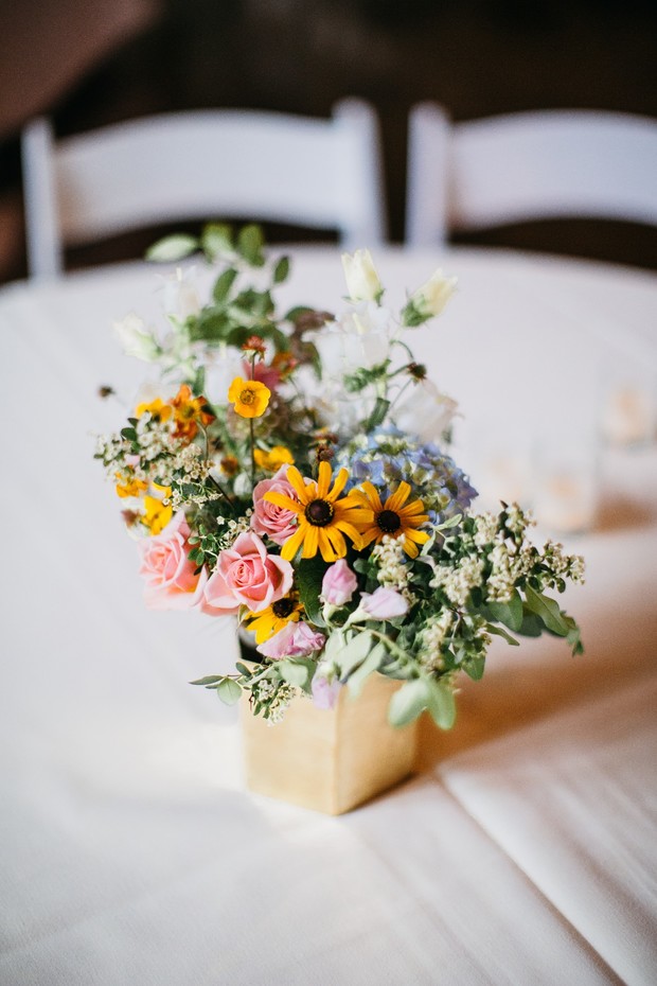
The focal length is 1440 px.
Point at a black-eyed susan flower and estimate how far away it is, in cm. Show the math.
Position in the image: (322, 514)
Endpoints: (291, 465), (345, 553)
Size in the image = √((345 - 291)² + (553 - 465)²) = 103 px
Actual size ≈ 5.9 cm
Distance from the camera = focal length × actual size / size in the image = 1440 × 5.9 / 103 = 82.5 cm
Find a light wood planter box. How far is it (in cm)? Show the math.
Position in the image: (330, 751)
Endpoints: (245, 763), (414, 736)
Size in the image = √((414 - 245)² + (763 - 736)²) = 171 px
Actual size ≈ 11.1 cm
Distance from the camera = focal length × actual size / size in the image = 1440 × 11.1 / 171 = 93.5 cm
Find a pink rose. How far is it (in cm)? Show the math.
Position in the image: (171, 568)
Endpoints: (172, 517), (175, 609)
Size in the image = √((175 - 172)² + (609 - 517)²) = 92 px
Actual size ≈ 5.4 cm
Distance from the camera = focal length × actual size / size in the image = 1440 × 5.4 / 92 = 84.5 cm
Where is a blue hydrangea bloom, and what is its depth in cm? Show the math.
Position in the image: (410, 468)
Endpoints: (345, 444), (474, 498)
Size in the image = √((474 - 345)² + (498 - 444)²) = 140 px
Actual size ≈ 8.3 cm
Distance from the camera = focal length × actual size / size in the image = 1440 × 8.3 / 140 = 85.4 cm
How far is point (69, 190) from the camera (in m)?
1.656
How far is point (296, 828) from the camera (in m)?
0.947
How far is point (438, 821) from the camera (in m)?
0.949
